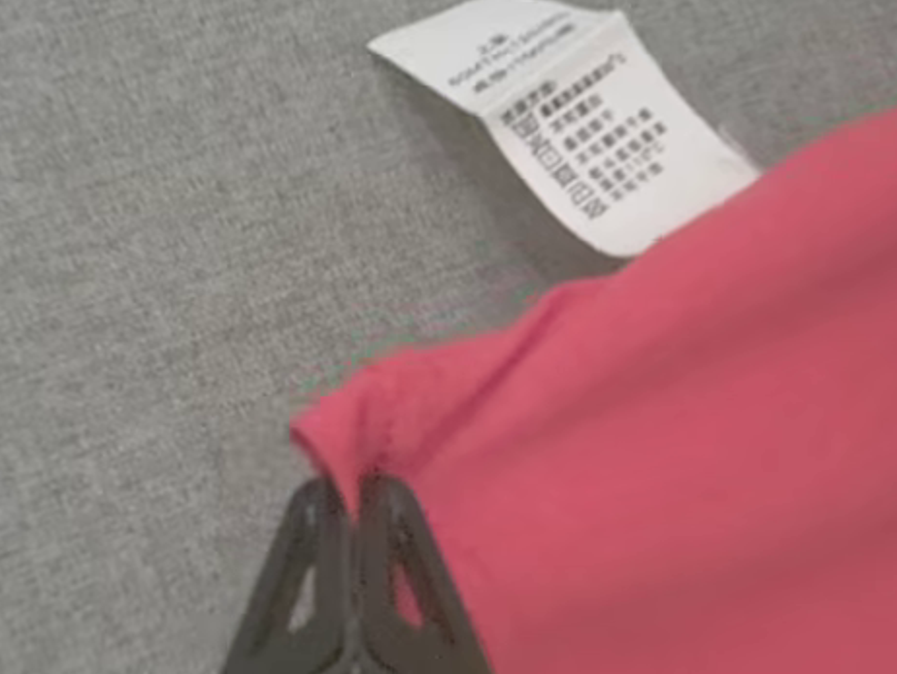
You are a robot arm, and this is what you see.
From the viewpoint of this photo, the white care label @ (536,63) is 15.0 centimetres away.
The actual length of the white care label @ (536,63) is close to 5.2 centimetres.
